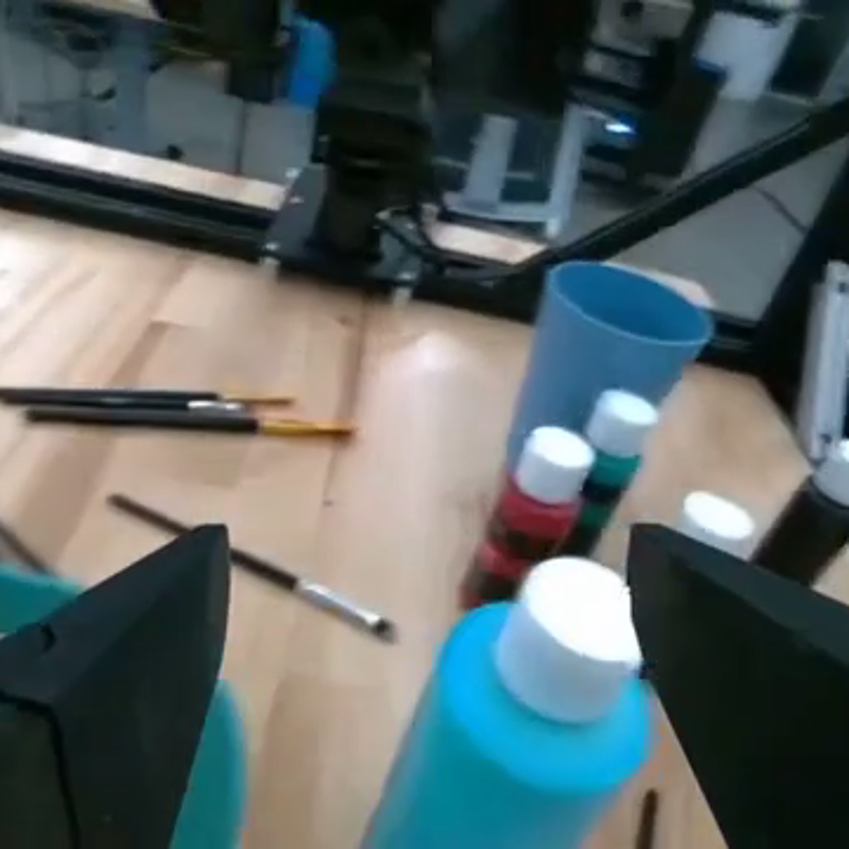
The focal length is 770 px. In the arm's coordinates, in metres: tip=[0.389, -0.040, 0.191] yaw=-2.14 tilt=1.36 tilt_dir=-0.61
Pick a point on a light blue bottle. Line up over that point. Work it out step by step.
Light blue bottle: at (529, 706)
Going straight down, the gripper lands: below the picture
Error right in the picture: about 0.035 m
Error up in the picture: about 0.021 m
Picture right, in the arm's axes = (cos(yaw), sin(yaw)) = (cos(-2.14), sin(-2.14)) = (-0.539, -0.842)
Picture up, in the arm's axes = (-sin(yaw), cos(yaw)) = (0.842, -0.539)
Move = error right * picture right + error up * picture up = 0.035 * (-0.539, -0.842) + 0.021 * (0.842, -0.539) = (-0.001, -0.041) m
Target = tip + move = (0.389, -0.040) + (-0.001, -0.041) = (0.388, -0.081) m
Length of the move = sqrt((-0.001)^2 + (-0.041)^2) = 0.041 m
Lined up to begin with (within 0.02 m)? 0.041 >= 0.02, so no
